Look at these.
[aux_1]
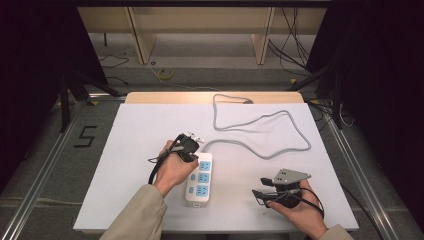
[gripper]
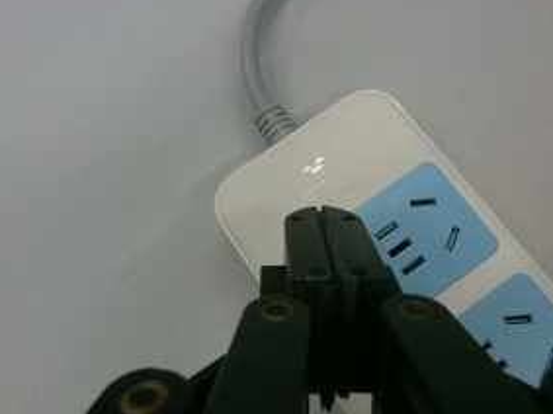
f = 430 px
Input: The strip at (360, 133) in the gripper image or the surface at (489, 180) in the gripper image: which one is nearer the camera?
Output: the strip at (360, 133) in the gripper image
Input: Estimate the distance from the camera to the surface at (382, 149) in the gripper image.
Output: approximately 13 centimeters
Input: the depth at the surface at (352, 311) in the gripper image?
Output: approximately 8 centimeters
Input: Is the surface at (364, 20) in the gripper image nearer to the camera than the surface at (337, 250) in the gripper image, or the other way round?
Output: the surface at (337, 250) in the gripper image
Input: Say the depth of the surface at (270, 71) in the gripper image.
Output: approximately 18 centimeters
